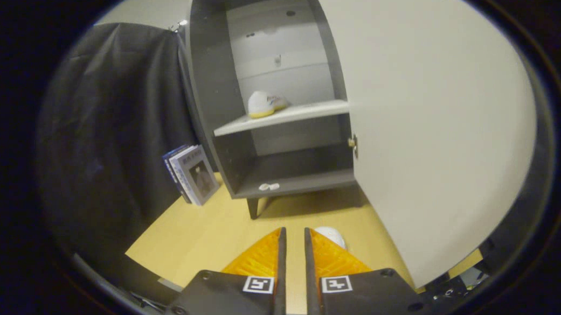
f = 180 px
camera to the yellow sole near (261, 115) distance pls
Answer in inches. 16.4 inches
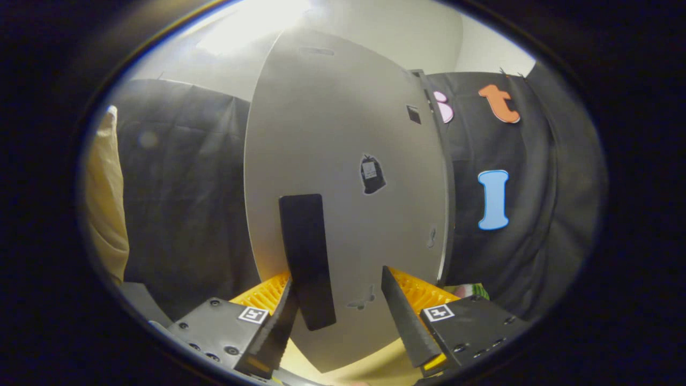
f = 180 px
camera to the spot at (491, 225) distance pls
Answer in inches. 22.4 inches
